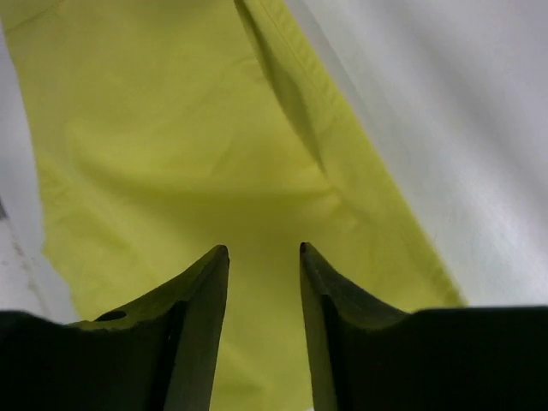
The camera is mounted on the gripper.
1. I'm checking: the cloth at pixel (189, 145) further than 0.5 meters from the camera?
No
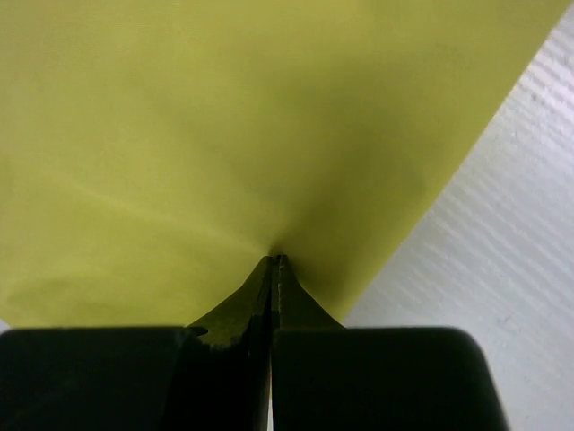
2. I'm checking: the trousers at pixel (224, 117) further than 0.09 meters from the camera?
Yes
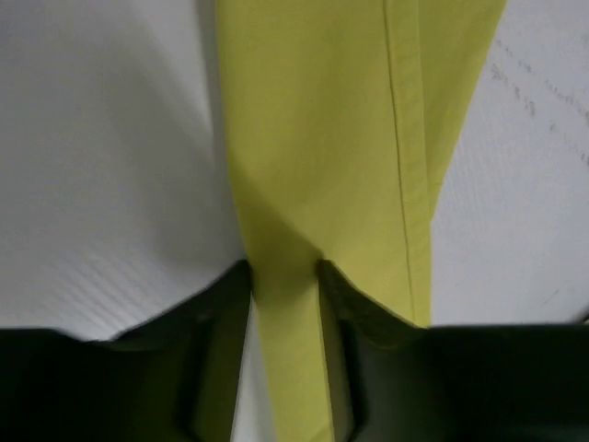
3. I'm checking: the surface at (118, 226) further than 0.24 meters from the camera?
No
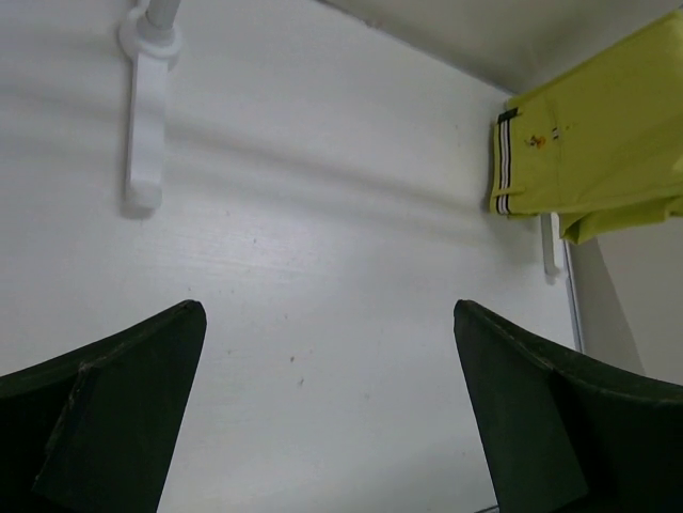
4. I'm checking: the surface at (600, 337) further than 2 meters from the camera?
No
